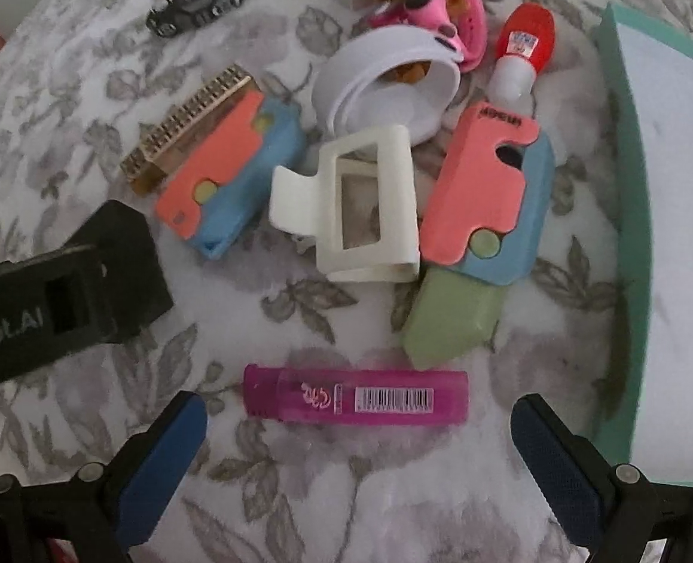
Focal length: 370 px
Prompt: Determine the distance from the spot at 368,313 to the pink tube at 355,394.
Response: 3.1cm

Prompt: Compare the spot at 368,313 with the spot at 246,11: which one is closer to the camera?
Response: The spot at 368,313

Prompt: Which is nearer to us in this shot, the spot at 631,239 or the spot at 428,155?
Response: The spot at 631,239

Prompt: closer one? the pink tube at 355,394 / the spot at 286,42
Response: The pink tube at 355,394

Prompt: 7cm — is the teal-edged tray at 631,223 closer than that to the camera? Yes or no?
Response: No

